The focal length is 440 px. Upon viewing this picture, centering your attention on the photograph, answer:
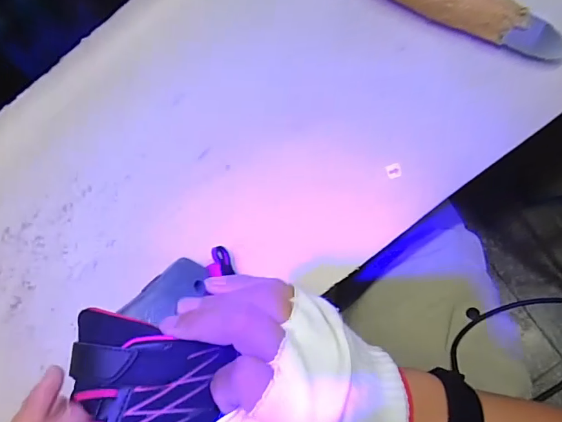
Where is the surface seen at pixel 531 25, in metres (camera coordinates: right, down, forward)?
(0.160, -0.117, 0.329)

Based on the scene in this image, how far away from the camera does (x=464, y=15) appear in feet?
1.072

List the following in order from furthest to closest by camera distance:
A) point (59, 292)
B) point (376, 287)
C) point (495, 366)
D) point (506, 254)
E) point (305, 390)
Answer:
point (506, 254) → point (376, 287) → point (495, 366) → point (59, 292) → point (305, 390)

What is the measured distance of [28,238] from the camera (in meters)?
0.314

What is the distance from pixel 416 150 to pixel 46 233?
278mm

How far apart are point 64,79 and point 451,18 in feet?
0.904

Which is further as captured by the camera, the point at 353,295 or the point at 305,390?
the point at 353,295

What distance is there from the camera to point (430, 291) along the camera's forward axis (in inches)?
18.62

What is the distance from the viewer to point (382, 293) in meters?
0.483

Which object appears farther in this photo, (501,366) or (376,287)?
(376,287)

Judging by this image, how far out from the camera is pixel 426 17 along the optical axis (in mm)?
333

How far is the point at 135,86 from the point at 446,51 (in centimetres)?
22.0

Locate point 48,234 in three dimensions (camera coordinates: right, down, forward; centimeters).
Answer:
(-17.7, 1.9, 31.5)

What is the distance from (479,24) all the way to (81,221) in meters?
0.308

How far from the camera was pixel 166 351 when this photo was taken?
0.234 metres

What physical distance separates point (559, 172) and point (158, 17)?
2.993 ft

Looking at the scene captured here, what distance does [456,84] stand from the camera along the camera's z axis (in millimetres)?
334

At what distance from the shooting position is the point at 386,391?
256 millimetres

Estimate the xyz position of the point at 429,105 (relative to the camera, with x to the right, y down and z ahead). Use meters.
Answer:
(0.100, -0.070, 0.334)

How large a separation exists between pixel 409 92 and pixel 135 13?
206 millimetres

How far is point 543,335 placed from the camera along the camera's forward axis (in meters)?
1.052

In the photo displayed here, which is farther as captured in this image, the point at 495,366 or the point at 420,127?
the point at 495,366

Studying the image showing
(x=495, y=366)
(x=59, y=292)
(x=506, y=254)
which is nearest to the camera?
(x=59, y=292)
